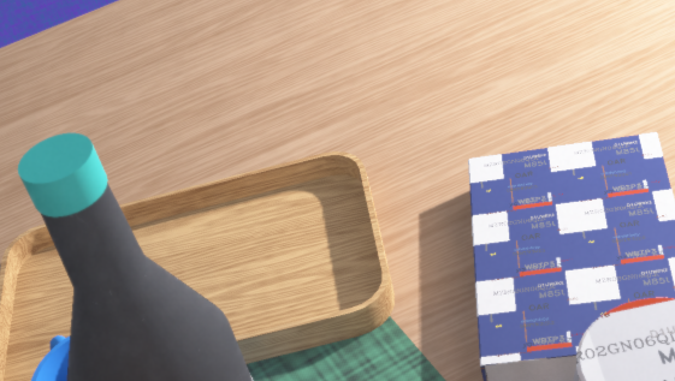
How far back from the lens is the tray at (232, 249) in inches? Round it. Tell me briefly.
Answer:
Around 34 inches.
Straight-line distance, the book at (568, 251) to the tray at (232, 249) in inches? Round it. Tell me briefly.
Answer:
That's roughly 10 inches.
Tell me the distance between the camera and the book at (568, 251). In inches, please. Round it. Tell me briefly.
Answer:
I'd say 30 inches.
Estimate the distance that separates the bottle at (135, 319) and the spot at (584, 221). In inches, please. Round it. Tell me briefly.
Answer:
They're about 14 inches apart.
